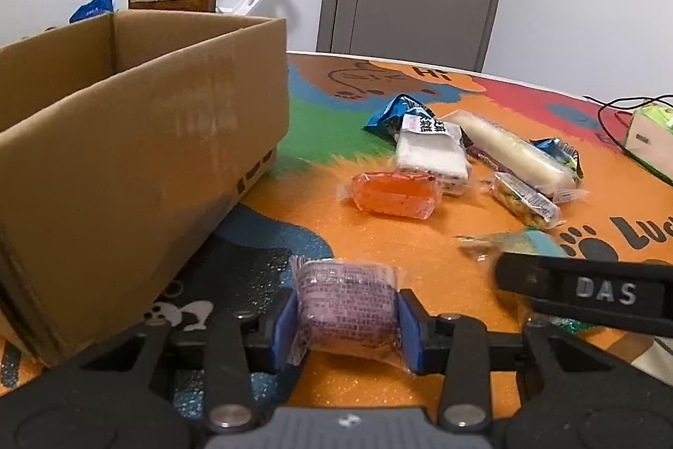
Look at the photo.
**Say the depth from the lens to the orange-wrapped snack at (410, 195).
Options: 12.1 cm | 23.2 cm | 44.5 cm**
23.2 cm

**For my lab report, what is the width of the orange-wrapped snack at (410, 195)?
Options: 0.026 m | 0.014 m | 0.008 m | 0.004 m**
0.026 m

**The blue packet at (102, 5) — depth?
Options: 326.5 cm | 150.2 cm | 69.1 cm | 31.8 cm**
150.2 cm

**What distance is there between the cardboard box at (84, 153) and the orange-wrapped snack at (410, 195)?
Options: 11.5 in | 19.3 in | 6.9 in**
6.9 in

